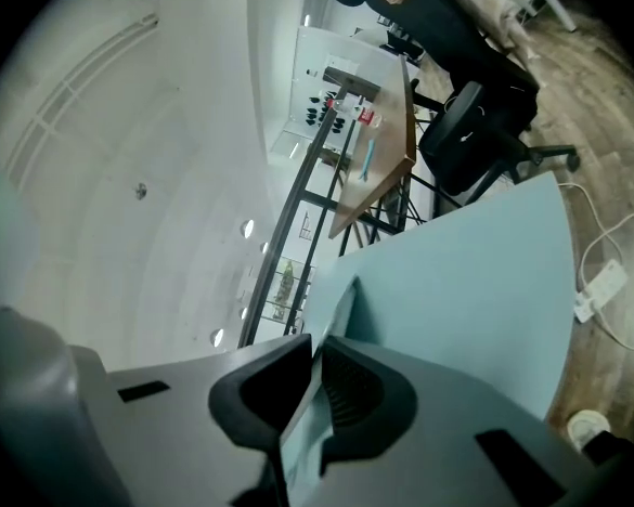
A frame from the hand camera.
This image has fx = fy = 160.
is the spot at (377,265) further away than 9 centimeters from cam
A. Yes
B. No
A
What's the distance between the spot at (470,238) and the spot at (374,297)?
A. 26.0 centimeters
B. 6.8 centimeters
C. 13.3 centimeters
C
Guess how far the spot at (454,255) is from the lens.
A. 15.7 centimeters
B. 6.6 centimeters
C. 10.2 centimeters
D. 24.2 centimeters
C
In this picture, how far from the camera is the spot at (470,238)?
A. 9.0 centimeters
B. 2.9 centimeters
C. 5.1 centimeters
A
